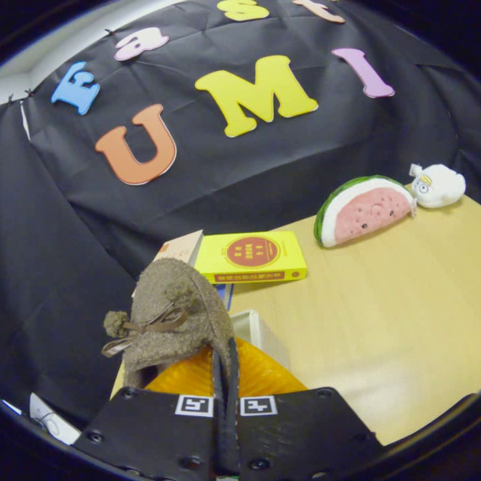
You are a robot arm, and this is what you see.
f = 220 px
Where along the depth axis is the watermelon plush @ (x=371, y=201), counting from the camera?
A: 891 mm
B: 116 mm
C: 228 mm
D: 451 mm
D: 451 mm
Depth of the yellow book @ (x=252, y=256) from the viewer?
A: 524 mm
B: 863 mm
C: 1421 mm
A: 524 mm
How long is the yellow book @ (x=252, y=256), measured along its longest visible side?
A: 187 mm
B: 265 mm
B: 265 mm
